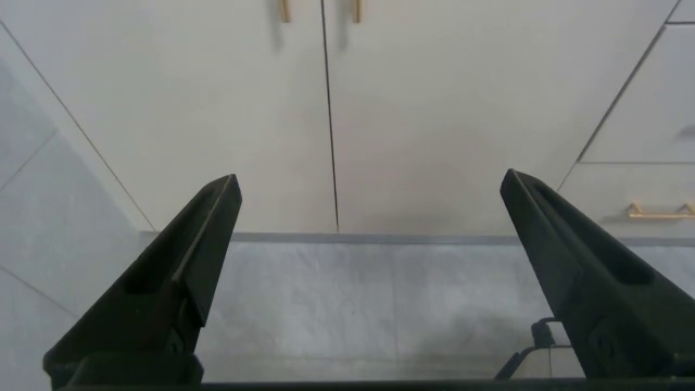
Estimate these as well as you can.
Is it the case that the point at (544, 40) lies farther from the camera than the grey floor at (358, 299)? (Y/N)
N
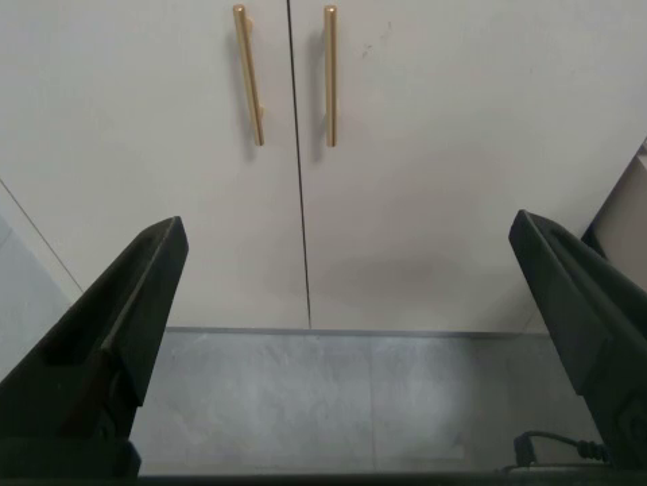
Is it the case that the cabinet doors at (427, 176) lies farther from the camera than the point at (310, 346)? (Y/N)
N
